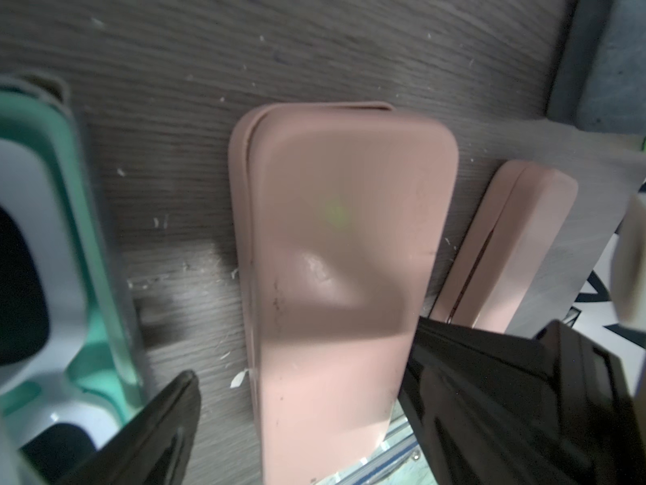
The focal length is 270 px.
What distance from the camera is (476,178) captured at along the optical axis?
17.6 centimetres

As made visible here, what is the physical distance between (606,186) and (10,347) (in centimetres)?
50.6

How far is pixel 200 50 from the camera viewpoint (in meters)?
0.07

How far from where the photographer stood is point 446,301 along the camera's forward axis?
0.667 feet

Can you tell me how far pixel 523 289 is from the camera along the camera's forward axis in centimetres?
21.7

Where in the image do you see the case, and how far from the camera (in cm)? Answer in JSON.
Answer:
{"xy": [339, 268], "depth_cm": 8.0}

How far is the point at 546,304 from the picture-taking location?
0.41 m

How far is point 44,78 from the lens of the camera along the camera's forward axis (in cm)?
5.7

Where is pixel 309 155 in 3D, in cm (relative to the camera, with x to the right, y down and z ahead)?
(-0.3, -1.9, 6.4)

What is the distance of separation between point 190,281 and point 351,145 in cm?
7.2

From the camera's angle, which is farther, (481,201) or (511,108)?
(481,201)

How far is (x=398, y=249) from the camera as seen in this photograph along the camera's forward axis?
0.289 feet

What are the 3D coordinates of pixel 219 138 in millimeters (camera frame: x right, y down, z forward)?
(-33, -31, 83)

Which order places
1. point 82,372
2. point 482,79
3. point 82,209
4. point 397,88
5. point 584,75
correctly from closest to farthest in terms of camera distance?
point 82,209 → point 82,372 → point 397,88 → point 482,79 → point 584,75

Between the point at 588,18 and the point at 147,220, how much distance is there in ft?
0.80

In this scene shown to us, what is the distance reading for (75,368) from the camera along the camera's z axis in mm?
83

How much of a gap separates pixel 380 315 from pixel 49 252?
0.10 metres

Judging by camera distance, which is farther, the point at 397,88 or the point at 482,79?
the point at 482,79
